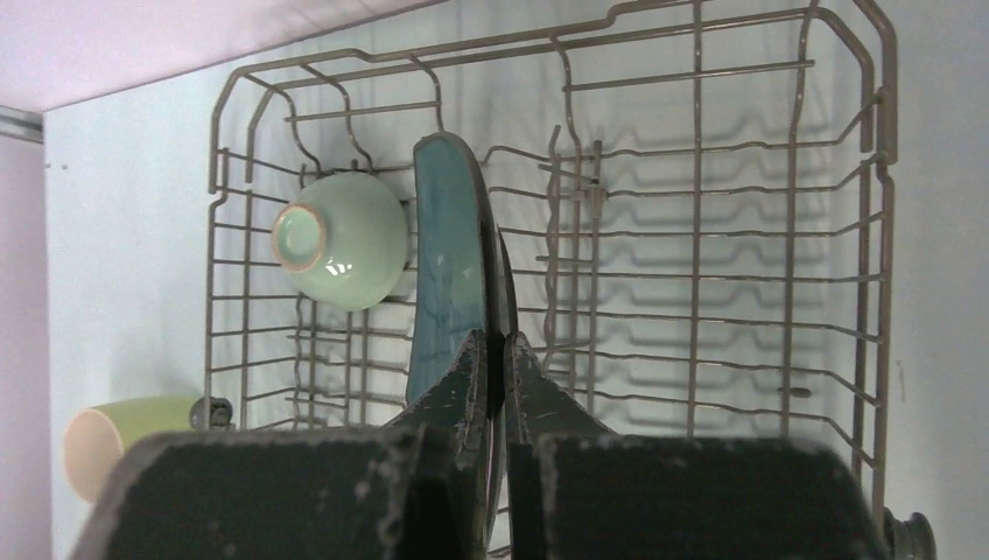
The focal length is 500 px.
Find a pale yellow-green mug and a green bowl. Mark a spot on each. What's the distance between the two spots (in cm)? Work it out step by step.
Pale yellow-green mug: pixel (118, 436), depth ≈ 41.4 cm
Green bowl: pixel (344, 239), depth ≈ 38.1 cm
Gap across the image ≈ 25.7 cm
Depth gap = 41.4 − 38.1 = 3.3 cm
Straight-line distance = √(gap across the image² + depth gap²) = √(25.7² + 3.3²) = 25.9 cm
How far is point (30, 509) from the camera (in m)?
0.61
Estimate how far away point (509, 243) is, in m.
0.40
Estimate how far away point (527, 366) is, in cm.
11.1
